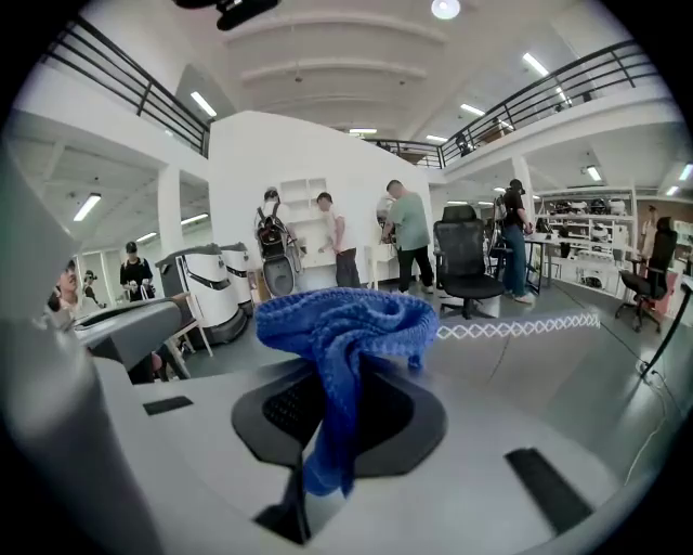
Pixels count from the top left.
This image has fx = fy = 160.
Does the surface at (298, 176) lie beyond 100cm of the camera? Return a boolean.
True

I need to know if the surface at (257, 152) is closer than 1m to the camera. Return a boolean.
False

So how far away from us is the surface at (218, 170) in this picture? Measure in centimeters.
Maybe 204cm.

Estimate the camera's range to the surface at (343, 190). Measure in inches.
That's 94in.

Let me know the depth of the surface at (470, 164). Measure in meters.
Close to 2.84m.

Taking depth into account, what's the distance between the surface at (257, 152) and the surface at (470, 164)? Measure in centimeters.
They're about 445cm apart.

